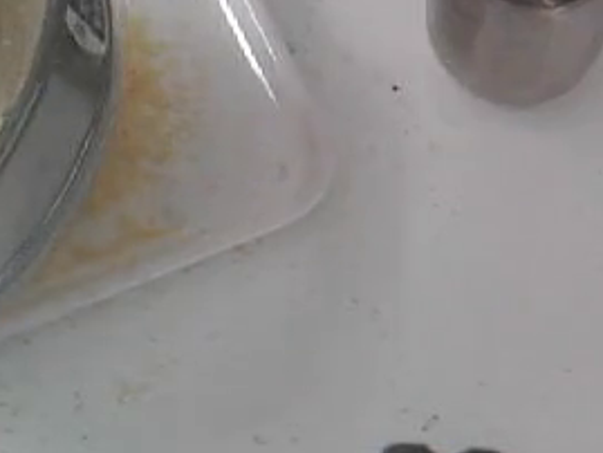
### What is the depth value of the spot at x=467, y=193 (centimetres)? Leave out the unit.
44.0

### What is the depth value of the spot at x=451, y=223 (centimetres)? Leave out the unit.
43.4

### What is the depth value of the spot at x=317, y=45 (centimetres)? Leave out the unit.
47.9

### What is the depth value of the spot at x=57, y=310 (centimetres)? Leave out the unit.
42.2

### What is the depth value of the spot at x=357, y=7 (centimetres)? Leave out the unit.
48.7

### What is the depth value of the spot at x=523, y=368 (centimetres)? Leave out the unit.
40.3

